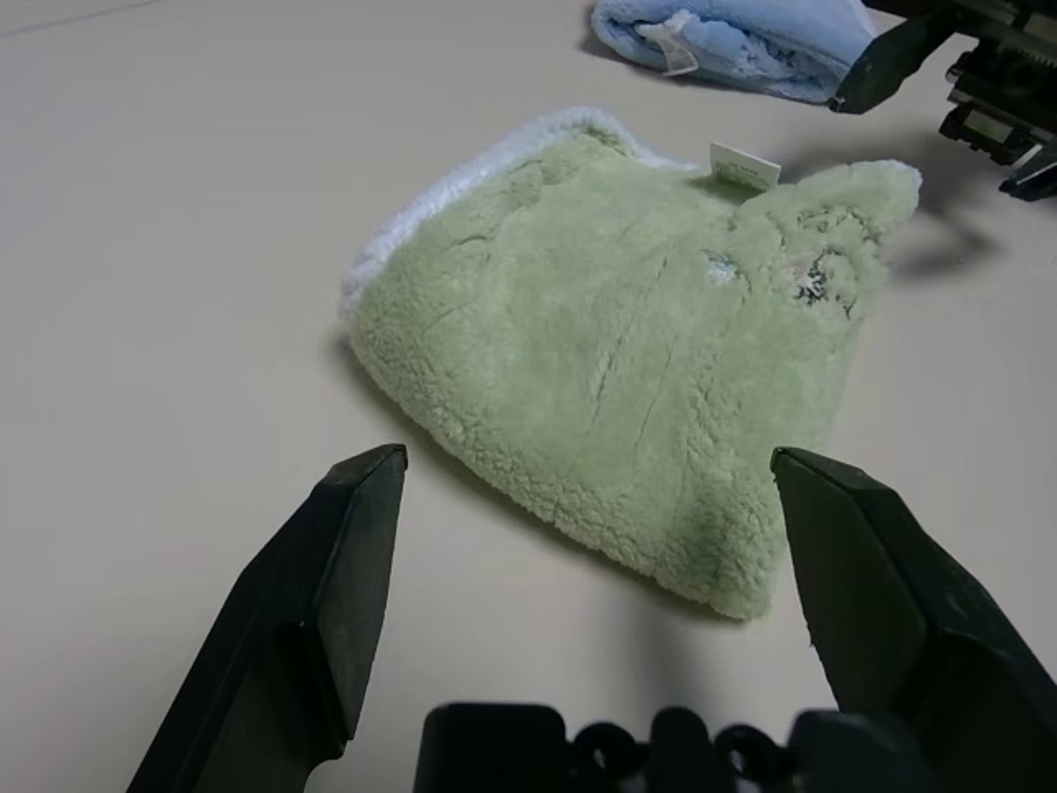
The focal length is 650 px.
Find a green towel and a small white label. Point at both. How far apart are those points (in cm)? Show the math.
Green towel: pixel (606, 322), depth ≈ 17.6 cm
Small white label: pixel (735, 166), depth ≈ 22.7 cm
Difference in the image plane ≈ 8.0 cm
Depth difference = 22.7 - 17.6 = 5.1 cm
Distance = √(difference in the image plane² + depth difference²) = √(8.0² + 5.1²) = 9.5 cm
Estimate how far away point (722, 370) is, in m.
0.169
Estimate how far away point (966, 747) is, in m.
0.070
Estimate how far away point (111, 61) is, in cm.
30.2
